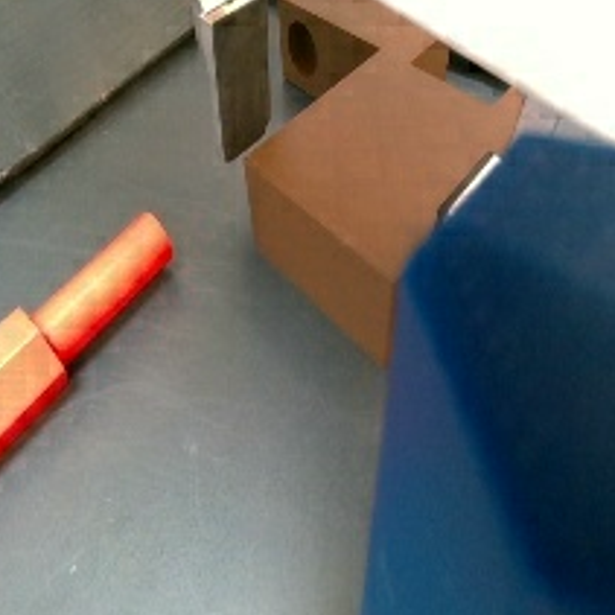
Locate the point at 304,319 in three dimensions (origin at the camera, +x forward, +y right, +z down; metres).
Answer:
(0.151, -0.001, 0.003)

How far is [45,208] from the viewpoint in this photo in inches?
7.31

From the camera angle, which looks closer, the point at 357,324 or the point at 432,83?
the point at 357,324

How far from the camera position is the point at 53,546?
0.382 ft

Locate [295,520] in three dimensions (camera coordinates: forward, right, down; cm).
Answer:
(11.8, -0.3, 4.1)

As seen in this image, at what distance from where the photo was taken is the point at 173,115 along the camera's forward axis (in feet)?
0.709

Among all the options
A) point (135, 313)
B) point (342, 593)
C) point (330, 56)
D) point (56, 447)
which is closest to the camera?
point (342, 593)

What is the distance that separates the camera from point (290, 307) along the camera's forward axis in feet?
0.504

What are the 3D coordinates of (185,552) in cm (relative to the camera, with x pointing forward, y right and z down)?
(11.5, -3.1, 4.7)

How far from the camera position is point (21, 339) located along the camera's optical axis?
0.126 meters

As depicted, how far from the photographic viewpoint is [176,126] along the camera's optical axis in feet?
0.693

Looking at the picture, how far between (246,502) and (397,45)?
138mm

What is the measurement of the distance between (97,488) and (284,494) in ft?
0.170

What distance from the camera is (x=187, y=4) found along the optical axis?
0.244 m

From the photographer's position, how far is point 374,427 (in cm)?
13.1

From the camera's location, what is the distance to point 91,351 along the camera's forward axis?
0.148 metres

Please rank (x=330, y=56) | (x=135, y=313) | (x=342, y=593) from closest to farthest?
(x=342, y=593) → (x=135, y=313) → (x=330, y=56)

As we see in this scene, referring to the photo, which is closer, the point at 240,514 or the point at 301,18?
the point at 240,514

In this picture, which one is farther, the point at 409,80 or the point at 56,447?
the point at 409,80

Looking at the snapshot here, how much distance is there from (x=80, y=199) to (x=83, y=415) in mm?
83

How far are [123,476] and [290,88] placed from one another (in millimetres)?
157

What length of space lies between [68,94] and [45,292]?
0.269ft

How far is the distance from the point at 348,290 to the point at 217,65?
0.076 m
